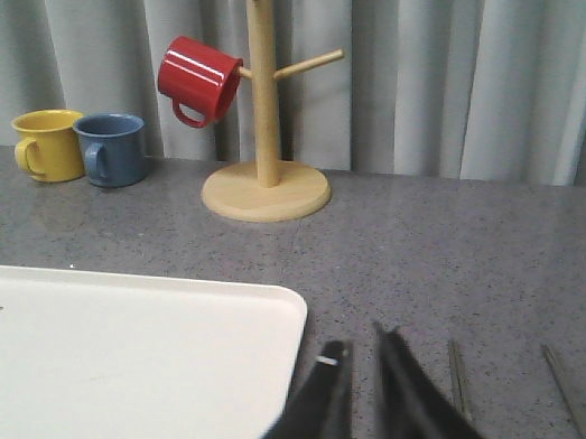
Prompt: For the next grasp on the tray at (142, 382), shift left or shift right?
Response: left

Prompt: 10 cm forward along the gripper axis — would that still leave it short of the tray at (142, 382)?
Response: yep

